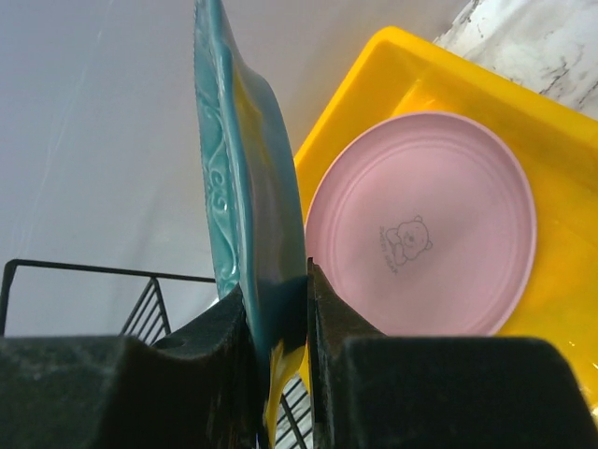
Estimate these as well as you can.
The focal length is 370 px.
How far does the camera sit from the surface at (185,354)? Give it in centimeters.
Approx. 6.6 centimeters
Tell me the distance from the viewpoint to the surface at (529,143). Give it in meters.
Approx. 0.245 meters
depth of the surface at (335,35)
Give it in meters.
Approx. 0.299 meters
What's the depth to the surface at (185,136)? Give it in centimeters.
Approx. 31.5 centimeters
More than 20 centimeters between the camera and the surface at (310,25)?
Yes
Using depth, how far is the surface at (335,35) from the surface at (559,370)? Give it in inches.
Approx. 12.5 inches
